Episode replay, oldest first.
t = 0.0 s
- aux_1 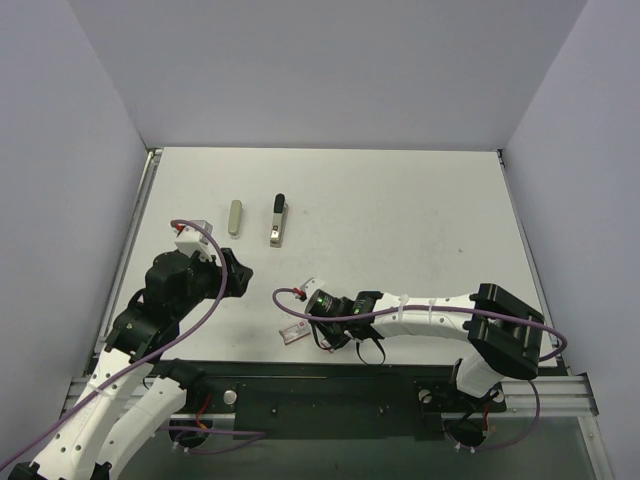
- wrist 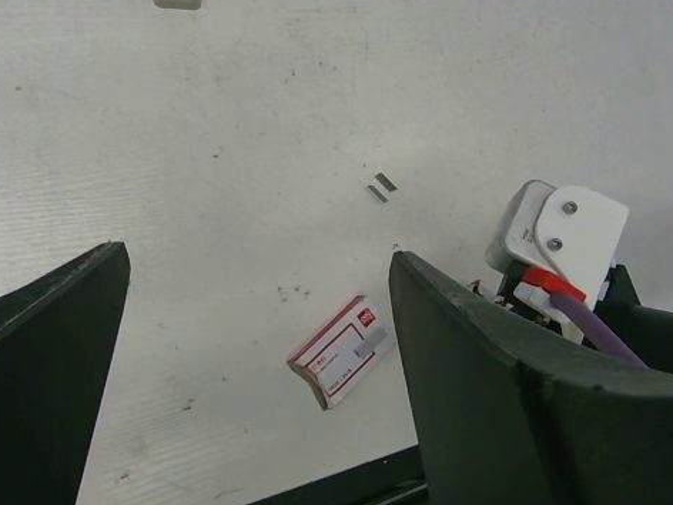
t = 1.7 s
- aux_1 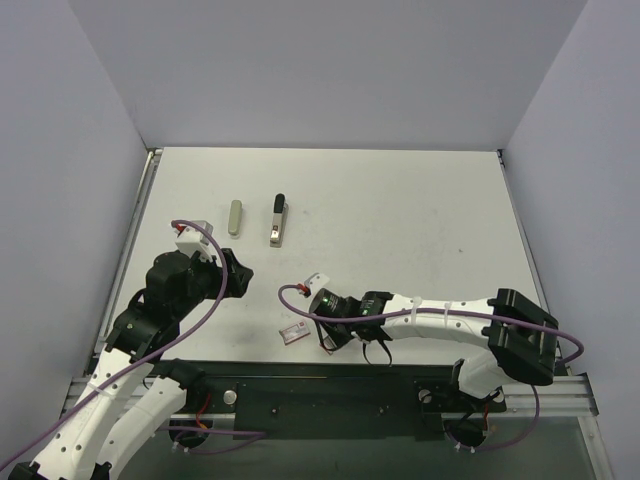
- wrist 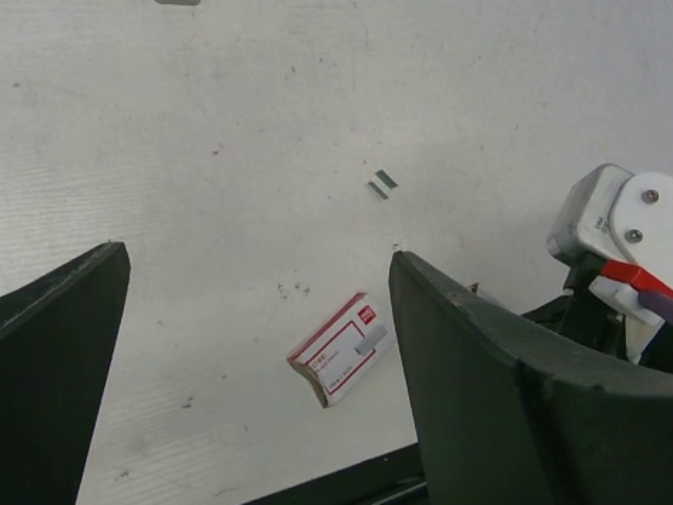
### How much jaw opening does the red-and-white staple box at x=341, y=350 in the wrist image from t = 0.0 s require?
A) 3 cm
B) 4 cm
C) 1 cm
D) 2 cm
B

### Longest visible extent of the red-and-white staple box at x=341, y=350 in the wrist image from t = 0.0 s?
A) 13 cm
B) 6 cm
B

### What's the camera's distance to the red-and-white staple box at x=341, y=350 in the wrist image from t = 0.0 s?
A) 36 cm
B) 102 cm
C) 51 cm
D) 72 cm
A

